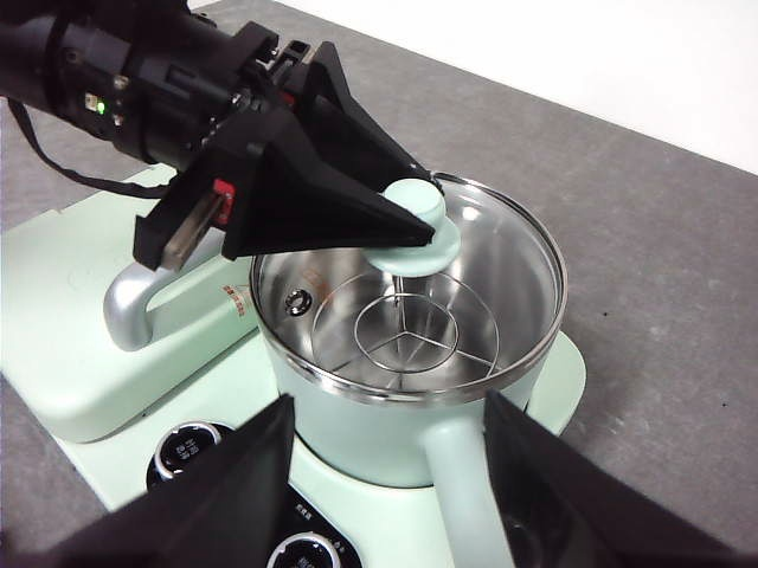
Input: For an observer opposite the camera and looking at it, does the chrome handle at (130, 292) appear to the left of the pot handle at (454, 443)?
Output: No.
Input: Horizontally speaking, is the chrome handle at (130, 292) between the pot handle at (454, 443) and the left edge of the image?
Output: Yes.
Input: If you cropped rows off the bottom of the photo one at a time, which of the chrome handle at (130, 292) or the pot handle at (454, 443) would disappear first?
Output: The pot handle.
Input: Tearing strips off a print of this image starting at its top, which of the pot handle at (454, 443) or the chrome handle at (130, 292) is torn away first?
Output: The chrome handle.
